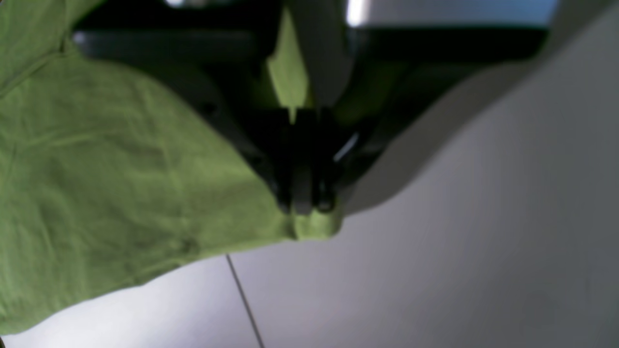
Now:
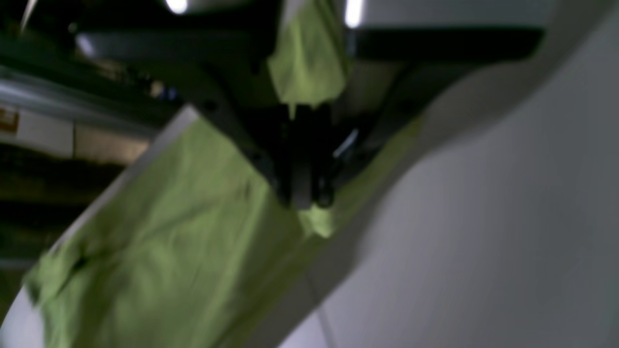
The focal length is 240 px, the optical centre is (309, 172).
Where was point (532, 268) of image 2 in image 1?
[418, 155]
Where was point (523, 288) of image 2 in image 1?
[405, 174]
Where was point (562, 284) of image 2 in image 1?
[444, 170]
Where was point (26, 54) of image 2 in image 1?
out of view
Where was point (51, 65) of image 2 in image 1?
out of view
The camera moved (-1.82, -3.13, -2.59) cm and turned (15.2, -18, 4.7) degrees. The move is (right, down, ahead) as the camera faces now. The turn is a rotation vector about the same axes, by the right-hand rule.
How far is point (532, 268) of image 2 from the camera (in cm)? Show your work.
In image 1: (418, 155)
Lens distortion: too large to triangulate
Depth by eye: about 12.8 cm
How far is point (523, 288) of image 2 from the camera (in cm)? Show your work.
In image 1: (405, 174)
Lens distortion: too large to triangulate
Depth by eye: about 12.8 cm
